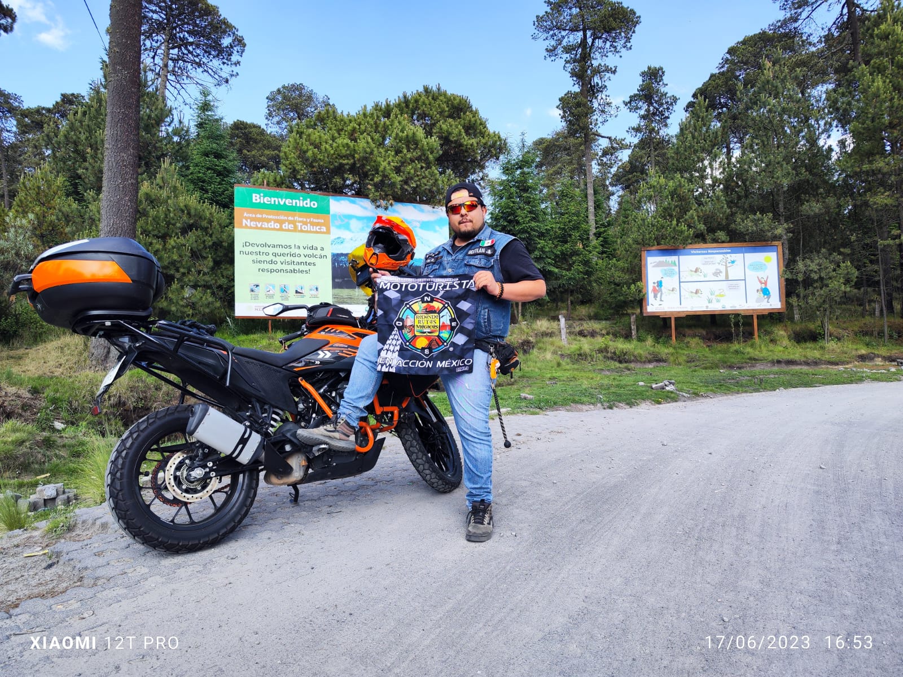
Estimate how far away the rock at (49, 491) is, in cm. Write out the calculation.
Edges: (35, 492), (63, 490)
True span ≈ 19.7 cm
Apparent span = √((63 - 35)² + (492 - 490)²) = 28 px
Focal length ≈ 530 px
Distance from the camera = focal length · true span / apparent span = 530 · 19.7 / 28 = 372.9 cm
